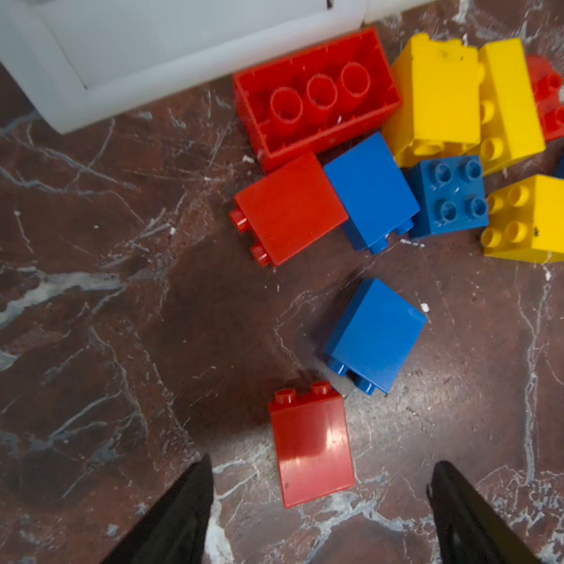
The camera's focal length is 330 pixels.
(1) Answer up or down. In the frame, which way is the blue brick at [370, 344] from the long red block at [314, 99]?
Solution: down
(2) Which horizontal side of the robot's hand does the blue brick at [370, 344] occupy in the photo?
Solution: right
